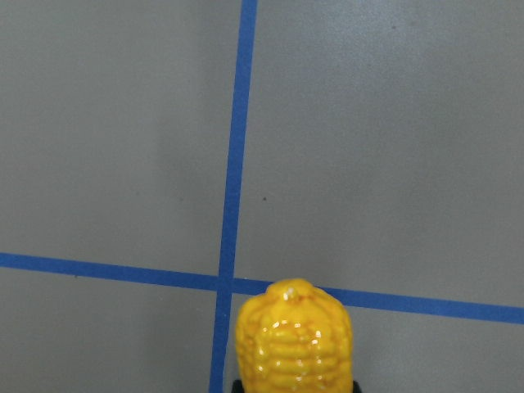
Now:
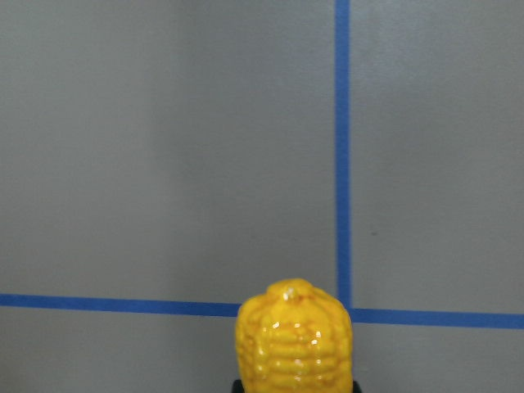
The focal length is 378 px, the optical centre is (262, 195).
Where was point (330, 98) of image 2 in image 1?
[232, 47]
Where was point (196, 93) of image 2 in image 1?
[89, 32]
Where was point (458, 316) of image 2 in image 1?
[349, 294]
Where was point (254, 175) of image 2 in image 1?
[145, 126]
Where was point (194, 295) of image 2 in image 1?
[73, 254]
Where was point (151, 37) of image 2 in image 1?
out of view
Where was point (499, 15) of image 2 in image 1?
out of view
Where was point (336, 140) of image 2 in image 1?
[235, 94]
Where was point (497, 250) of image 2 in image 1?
[396, 226]
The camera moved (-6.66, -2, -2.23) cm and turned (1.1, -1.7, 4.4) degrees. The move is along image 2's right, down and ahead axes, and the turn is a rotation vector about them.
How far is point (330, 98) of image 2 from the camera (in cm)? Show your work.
Same point in image 1: (232, 47)
Lens distortion: small
With the camera's turn undone = (232, 47) rotated by (-1.1, 1.7, -4.4) degrees = (233, 58)
Shift in x = 233 - 330 = -97 px
Pixels from centre = 233 - 262 = -29 px
Depth = (focal length · move right - pixels from centre · move ahead) / shift = (378 · (-6.66) - (-29) · (-2.23)) / (-97) = (-2517.48 - 64.67) / (-97) = -2582.15 / (-97) = 26.6 cm
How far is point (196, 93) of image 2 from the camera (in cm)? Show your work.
Same point in image 1: (89, 32)
Lens distortion: small
With the camera's turn undone = (89, 32) rotated by (-1.1, 1.7, -4.4) degrees = (92, 56)
Shift in x = 92 - 196 = -104 px
Pixels from centre = 92 - 262 = -170 px
Depth = (focal length · move right - pixels from centre · move ahead) / shift = (378 · (-6.66) - (-170) · (-2.23)) / (-104) = (-2517.48 - 379.1) / (-104) = -2896.58 / (-104) = 27.9 cm
